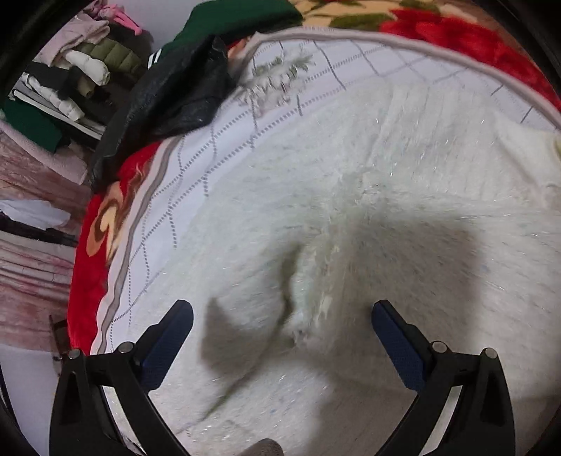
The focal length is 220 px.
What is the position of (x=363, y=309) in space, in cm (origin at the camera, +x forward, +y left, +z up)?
(13.3, -5.6, -4.8)

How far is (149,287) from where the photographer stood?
0.719ft

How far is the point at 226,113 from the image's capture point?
250 mm

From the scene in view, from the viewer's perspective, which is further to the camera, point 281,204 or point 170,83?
point 170,83

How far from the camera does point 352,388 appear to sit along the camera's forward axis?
11.8cm

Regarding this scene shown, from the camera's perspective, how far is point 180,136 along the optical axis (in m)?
0.271

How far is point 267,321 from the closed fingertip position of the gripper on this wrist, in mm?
36

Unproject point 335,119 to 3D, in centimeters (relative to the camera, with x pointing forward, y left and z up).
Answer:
(18.3, -5.5, 11.7)

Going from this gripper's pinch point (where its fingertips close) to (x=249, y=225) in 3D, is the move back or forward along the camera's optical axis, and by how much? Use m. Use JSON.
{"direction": "forward", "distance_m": 0.052}

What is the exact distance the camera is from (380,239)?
14.1cm

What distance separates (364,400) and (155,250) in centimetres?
26.1

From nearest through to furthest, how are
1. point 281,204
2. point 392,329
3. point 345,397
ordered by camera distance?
point 392,329, point 345,397, point 281,204

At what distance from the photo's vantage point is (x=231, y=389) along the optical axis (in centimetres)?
14.7

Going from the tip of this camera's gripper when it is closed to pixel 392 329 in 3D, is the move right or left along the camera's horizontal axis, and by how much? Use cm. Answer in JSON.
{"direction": "right", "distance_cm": 5.5}

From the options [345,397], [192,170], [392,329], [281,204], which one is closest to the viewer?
[392,329]

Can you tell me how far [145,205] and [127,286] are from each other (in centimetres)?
11.8

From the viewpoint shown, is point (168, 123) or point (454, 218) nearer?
point (454, 218)

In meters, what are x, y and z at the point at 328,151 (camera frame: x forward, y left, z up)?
(0.177, -0.043, 0.078)

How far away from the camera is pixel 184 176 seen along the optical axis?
0.243 meters

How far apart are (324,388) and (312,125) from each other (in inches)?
9.06

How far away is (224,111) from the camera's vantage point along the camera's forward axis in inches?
9.92

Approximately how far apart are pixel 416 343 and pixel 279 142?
0.200m

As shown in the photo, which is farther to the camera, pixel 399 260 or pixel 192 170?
pixel 192 170

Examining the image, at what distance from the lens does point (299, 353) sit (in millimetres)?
140

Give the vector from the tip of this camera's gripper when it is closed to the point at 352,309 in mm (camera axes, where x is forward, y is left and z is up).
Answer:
(5, -50, -14)

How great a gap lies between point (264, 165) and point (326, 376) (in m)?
0.188

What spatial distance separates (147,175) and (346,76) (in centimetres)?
31.4
